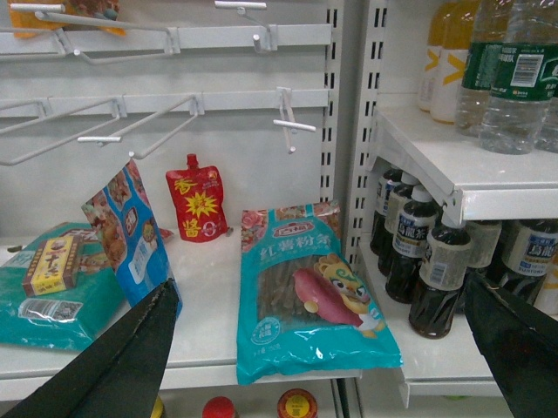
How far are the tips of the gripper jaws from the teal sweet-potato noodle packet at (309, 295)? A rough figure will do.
About 396mm.

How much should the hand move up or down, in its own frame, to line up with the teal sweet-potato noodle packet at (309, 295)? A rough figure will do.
Down 270mm.

